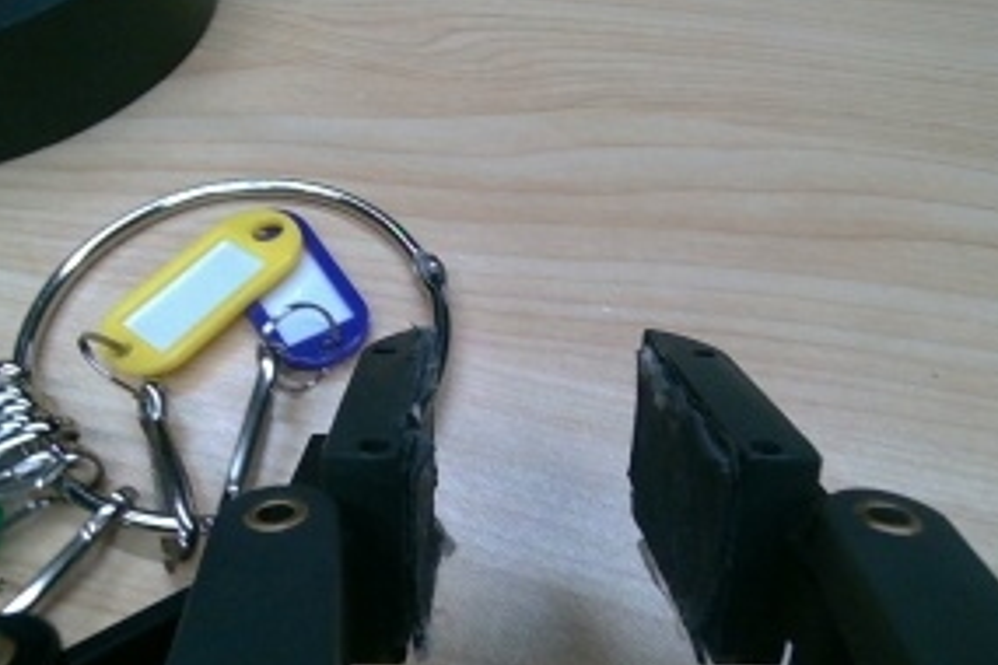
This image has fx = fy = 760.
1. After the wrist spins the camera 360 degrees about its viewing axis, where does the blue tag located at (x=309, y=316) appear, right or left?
left
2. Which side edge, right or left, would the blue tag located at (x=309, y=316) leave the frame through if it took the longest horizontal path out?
right
